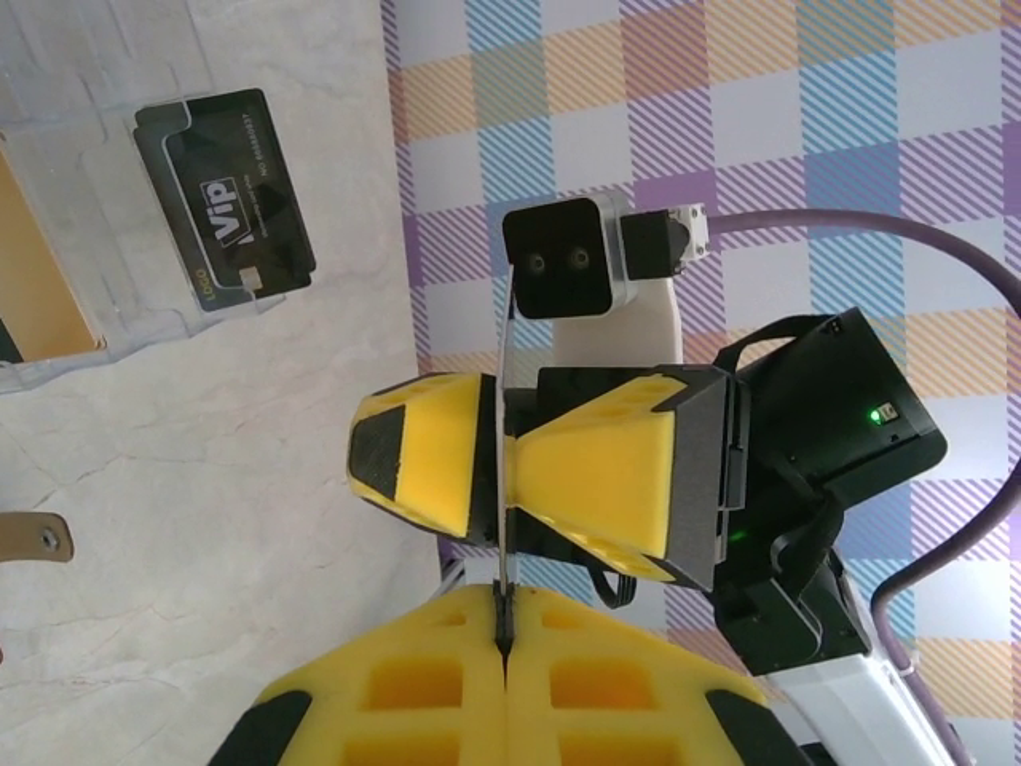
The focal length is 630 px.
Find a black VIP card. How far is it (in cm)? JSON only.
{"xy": [211, 150], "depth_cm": 28.1}
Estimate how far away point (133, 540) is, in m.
0.338
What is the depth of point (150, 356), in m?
0.357
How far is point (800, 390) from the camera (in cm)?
24.6
